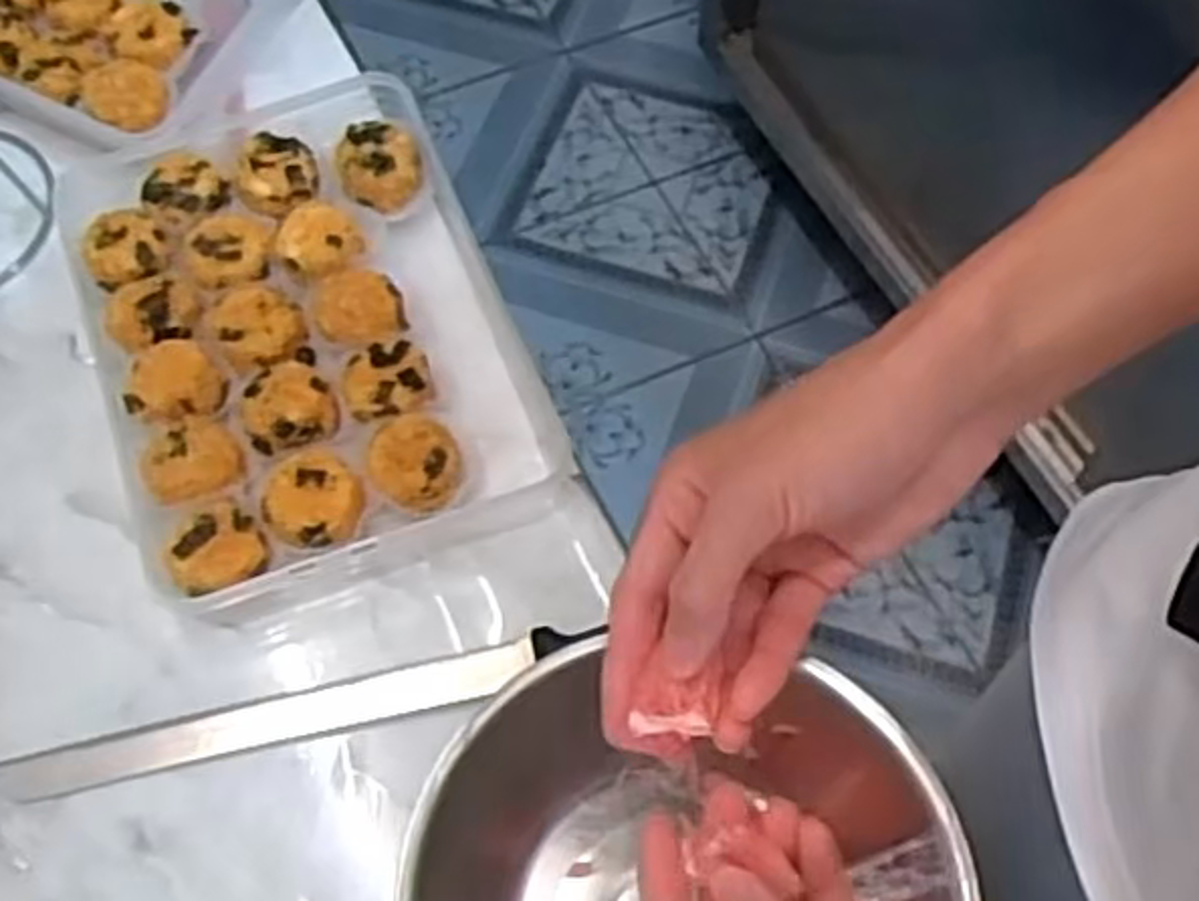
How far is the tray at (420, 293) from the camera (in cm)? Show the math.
Endpoints: (232, 124), (380, 571)
Actual span ≈ 25.4 cm
Apparent span = sqrt((380 - 232)^2 + (571 - 124)^2) = 471 px
Focal length ≈ 1260 px
Distance from the camera = focal length * actual span / apparent span = 1260 * 25.4 / 471 = 67.9 cm
